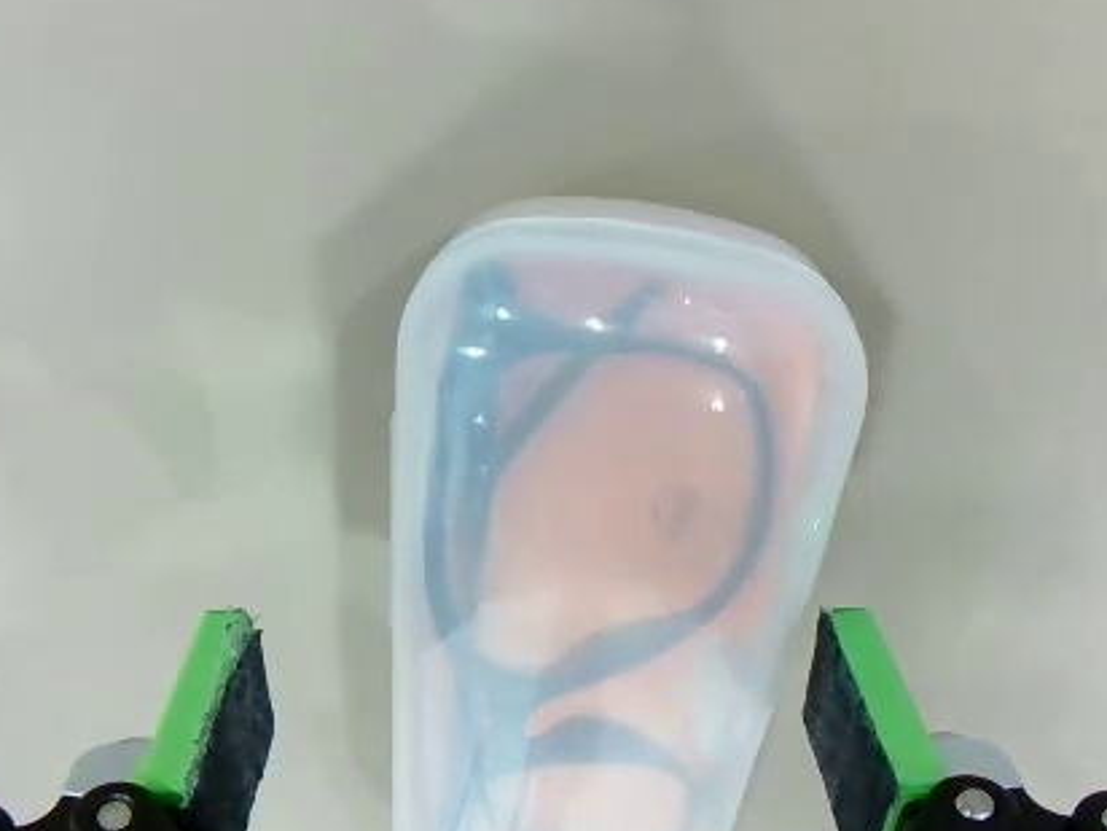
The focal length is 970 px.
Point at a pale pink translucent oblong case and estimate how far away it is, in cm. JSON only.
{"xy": [619, 584], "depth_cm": 15.0}
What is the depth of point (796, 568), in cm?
14.8
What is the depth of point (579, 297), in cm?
13.1
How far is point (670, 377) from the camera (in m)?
0.136
